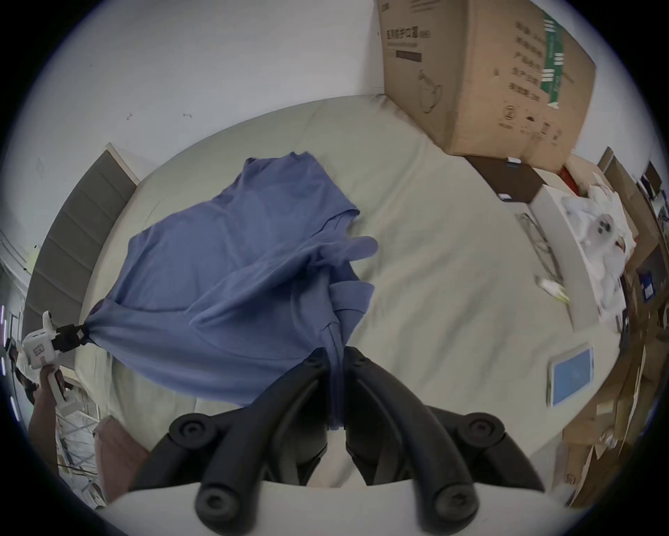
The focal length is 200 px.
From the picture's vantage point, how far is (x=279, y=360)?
201 millimetres

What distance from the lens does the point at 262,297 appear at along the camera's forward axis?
0.231 meters

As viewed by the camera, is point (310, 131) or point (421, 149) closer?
point (421, 149)

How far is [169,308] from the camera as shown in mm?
261

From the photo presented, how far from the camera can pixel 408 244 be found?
0.262 m

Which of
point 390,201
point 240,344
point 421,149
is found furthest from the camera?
point 421,149

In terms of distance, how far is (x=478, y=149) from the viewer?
33.8 centimetres

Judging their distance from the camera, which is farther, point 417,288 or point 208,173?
point 208,173

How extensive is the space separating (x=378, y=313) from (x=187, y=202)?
1.734 feet

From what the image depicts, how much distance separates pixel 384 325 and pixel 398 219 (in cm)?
15.9

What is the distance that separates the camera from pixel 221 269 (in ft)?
0.910

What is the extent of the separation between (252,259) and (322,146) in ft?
1.087

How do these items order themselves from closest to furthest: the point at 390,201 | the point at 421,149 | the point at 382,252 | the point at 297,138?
the point at 382,252 → the point at 390,201 → the point at 421,149 → the point at 297,138

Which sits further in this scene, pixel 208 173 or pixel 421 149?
pixel 208 173

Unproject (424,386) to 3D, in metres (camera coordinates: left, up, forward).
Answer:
(-0.099, -0.130, 0.179)

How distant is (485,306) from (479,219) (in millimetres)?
151

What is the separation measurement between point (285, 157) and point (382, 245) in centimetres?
28.9

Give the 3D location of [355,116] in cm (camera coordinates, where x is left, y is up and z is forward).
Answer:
(-6.6, 47.3, 49.9)

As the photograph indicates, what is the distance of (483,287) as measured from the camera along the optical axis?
0.217 m

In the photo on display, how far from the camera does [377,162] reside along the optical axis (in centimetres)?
35.8

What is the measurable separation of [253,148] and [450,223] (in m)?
0.551

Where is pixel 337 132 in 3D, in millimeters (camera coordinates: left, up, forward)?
(-7, 363, 450)

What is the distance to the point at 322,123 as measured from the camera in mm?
498
